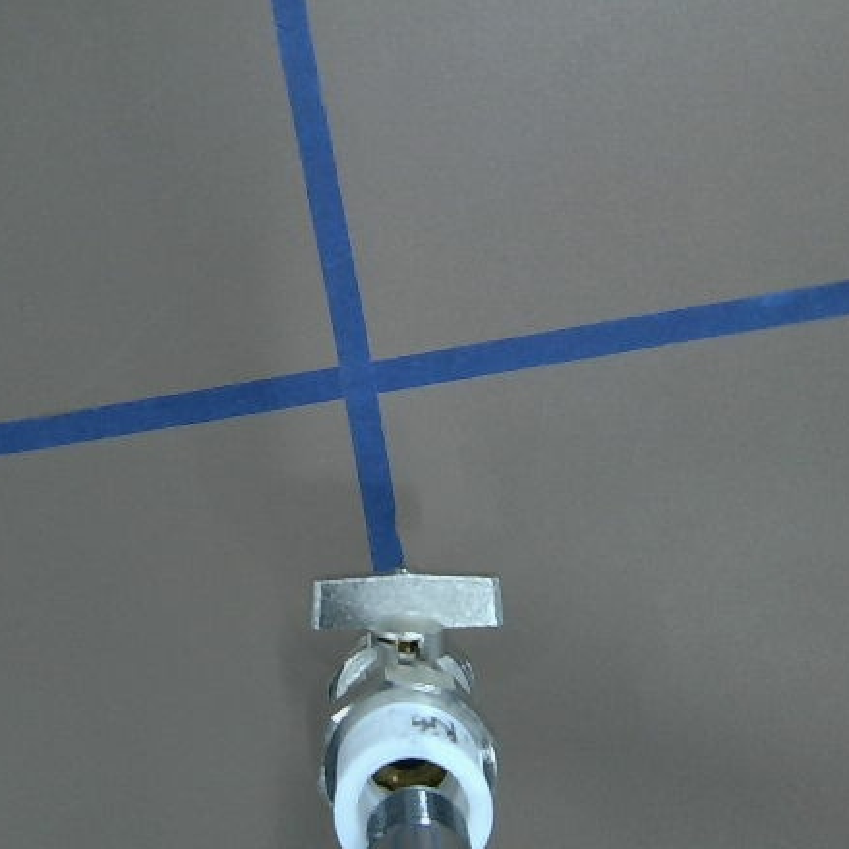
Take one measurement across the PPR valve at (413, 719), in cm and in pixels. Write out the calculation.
Physical size ≈ 3.3 cm
Edges: (331, 719), (478, 719)
Apparent size = 478 − 331 = 147 px
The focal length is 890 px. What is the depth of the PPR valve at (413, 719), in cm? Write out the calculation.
Depth = focal length × physical size ÷ apparent size = 890 × 3.3 ÷ 147 = 20.0 cm
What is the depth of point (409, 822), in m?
0.167
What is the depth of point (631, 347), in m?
0.266
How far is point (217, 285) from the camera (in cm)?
26.9
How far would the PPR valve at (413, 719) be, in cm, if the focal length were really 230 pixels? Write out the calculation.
Depth = focal length × physical size ÷ apparent size = 230 × 3.3 ÷ 147 = 5.2 cm
